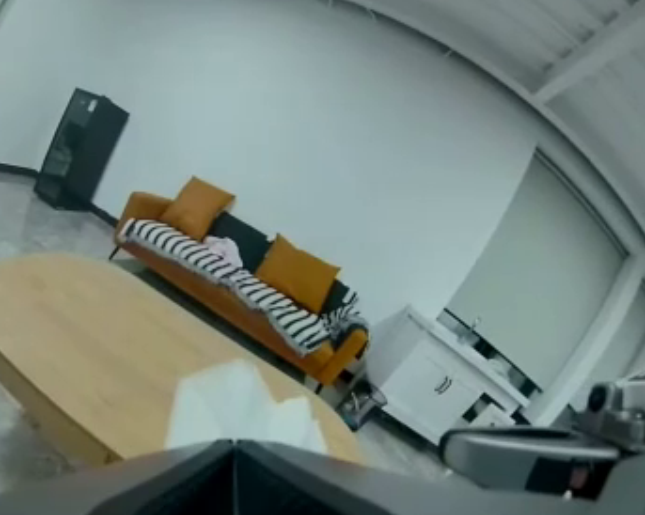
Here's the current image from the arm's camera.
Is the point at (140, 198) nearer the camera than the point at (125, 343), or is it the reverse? The point at (125, 343).
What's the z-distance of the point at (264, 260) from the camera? About 1.97 metres.
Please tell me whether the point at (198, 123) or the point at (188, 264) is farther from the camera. The point at (198, 123).
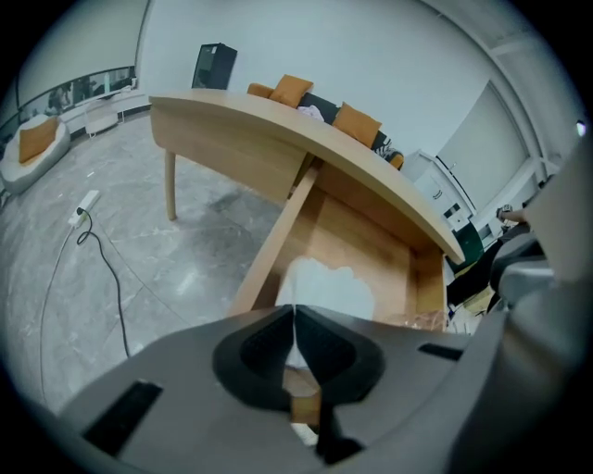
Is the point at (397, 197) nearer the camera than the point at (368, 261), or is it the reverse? The point at (397, 197).
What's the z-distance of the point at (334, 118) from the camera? About 1.34 metres.
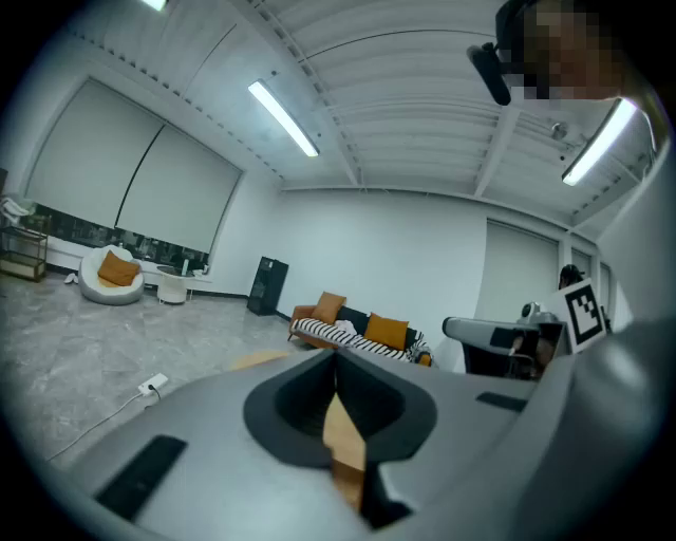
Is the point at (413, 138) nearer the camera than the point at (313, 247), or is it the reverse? The point at (413, 138).
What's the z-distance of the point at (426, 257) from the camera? About 2.07 metres.
